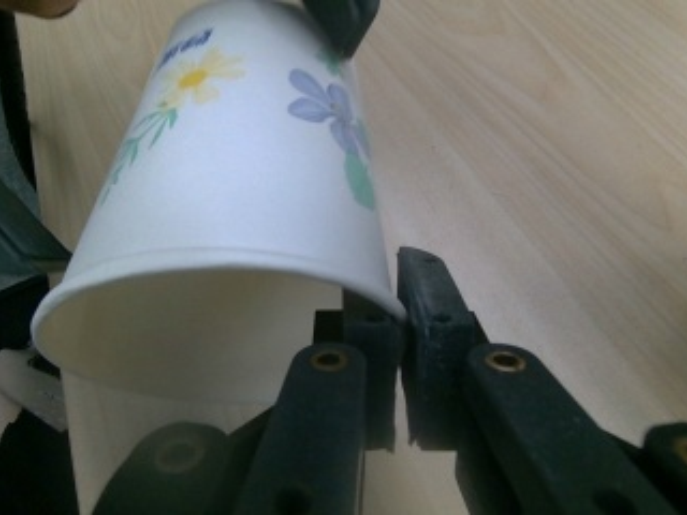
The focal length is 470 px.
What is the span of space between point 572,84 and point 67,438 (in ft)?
1.014

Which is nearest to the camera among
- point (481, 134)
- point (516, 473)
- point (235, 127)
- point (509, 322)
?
point (516, 473)

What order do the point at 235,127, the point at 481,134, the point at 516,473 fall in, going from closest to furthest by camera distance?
the point at 516,473
the point at 235,127
the point at 481,134

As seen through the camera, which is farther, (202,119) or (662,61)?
(662,61)

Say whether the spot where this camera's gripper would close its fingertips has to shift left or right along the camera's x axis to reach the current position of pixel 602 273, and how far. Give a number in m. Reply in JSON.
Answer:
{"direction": "right", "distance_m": 0.087}

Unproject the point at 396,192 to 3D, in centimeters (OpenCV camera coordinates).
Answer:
(2.3, -2.9, 20.5)

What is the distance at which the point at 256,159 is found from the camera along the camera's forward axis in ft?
0.227

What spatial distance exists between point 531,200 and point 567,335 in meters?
0.059

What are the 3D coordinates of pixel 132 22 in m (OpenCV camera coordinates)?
(-0.137, -0.152, 0.301)

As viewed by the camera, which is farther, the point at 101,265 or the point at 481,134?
the point at 481,134

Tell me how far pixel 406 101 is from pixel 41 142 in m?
0.199

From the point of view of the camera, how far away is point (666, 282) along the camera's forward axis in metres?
0.168

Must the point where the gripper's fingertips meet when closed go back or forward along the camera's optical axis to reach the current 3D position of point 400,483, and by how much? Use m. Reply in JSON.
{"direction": "forward", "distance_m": 0.037}

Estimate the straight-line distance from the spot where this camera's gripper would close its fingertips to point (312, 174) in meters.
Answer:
0.047

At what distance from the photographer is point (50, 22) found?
314 millimetres

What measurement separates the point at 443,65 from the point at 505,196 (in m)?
0.087

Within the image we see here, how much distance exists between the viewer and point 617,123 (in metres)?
0.206

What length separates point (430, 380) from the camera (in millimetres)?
75

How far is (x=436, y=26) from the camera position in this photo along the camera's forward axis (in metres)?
0.255

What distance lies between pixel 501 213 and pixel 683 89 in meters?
0.109

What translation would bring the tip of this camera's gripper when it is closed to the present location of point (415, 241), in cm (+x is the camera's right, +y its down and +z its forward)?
(2.0, -1.3, 8.0)

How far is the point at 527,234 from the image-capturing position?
186 millimetres

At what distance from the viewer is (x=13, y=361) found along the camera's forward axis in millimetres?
269

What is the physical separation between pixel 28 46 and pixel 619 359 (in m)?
0.377

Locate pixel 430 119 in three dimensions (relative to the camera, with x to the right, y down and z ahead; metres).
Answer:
(0.042, -0.066, 0.223)

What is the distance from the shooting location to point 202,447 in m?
0.054
